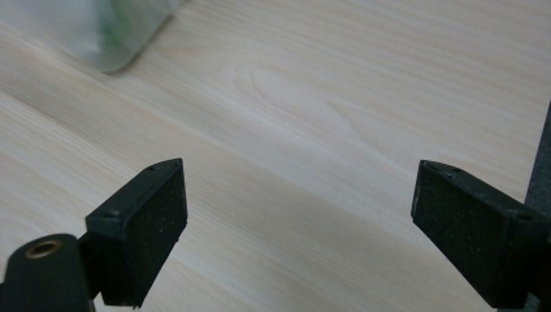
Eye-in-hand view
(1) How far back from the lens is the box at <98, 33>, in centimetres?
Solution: It's 20 centimetres away.
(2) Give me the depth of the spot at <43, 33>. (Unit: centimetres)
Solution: Close to 25 centimetres.
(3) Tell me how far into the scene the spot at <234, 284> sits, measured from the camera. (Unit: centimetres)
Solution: 18 centimetres from the camera.
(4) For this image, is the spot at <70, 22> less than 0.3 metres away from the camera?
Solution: Yes.
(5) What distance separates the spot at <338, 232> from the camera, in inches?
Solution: 7 inches, roughly.
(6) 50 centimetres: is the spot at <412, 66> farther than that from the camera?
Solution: No.
